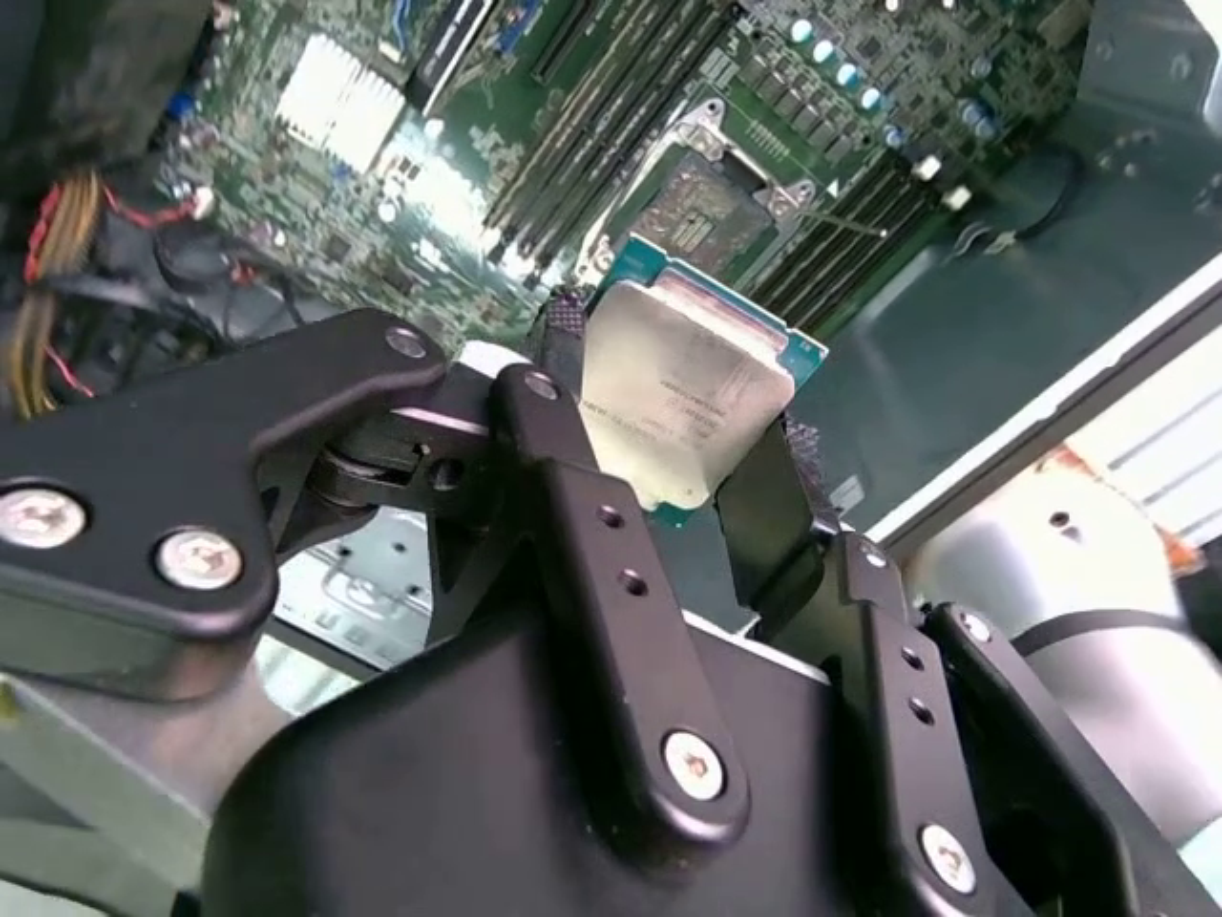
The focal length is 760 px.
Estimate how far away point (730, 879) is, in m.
0.063
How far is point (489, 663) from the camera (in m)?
0.071
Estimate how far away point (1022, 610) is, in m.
0.399
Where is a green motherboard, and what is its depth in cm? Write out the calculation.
Position in the image: (447, 157)
Edge pixels: (165, 172), (997, 172)
Apparent size = 997 - 165 = 832 px
Physical size ≈ 38.5 cm
Depth = focal length · physical size / apparent size = 760 · 38.5 / 832 = 35.2 cm
